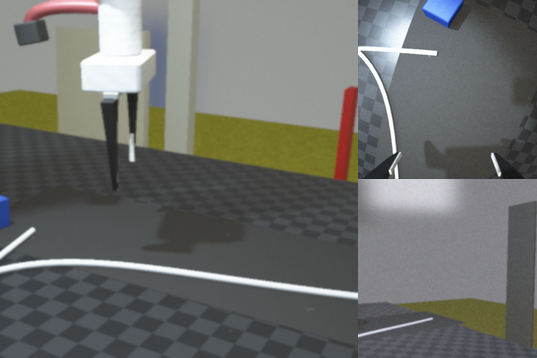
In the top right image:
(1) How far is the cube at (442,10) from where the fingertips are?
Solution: 16.2 cm
